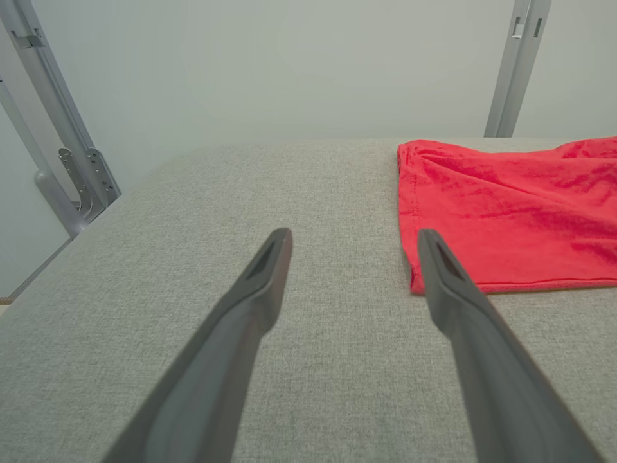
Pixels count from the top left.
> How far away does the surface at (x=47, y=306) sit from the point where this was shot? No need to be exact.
approx. 26 cm
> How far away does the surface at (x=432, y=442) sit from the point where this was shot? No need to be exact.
approx. 15 cm
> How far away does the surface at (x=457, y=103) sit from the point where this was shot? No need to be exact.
approx. 67 cm
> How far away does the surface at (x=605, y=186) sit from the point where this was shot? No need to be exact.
approx. 26 cm
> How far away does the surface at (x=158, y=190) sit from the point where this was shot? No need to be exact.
approx. 38 cm
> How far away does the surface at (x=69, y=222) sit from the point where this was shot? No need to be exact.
approx. 80 cm
